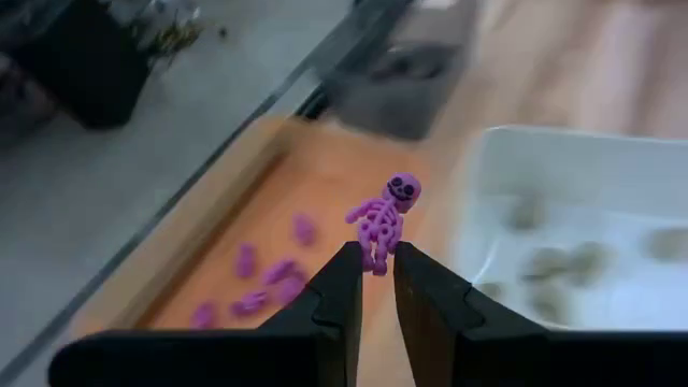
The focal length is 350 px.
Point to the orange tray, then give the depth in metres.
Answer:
(204, 273), 0.339 metres

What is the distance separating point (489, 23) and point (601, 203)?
31.1 cm

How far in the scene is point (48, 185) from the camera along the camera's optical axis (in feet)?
6.208

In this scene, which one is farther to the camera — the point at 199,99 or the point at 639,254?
the point at 199,99

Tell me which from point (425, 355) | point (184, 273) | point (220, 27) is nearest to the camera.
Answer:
point (425, 355)

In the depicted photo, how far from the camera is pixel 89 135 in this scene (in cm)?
208.2

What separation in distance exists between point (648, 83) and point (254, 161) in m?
0.423

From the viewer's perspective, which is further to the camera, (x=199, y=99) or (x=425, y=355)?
(x=199, y=99)

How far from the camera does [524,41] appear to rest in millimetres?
439

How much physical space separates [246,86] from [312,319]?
2.140 meters

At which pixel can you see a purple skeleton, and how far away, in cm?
[384, 218], 10.8 cm

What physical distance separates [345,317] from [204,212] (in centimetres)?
31.2

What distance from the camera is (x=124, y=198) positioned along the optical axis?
169.2 centimetres

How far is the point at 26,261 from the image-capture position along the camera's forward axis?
1.597 meters

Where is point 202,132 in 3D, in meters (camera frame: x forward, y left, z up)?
(1.855, 0.772, 0.342)

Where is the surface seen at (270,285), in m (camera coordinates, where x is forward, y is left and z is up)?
(0.310, 0.068, -0.079)

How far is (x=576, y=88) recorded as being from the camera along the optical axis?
14.81 inches

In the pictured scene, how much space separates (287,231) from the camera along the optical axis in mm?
348

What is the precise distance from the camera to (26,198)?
1.868 meters
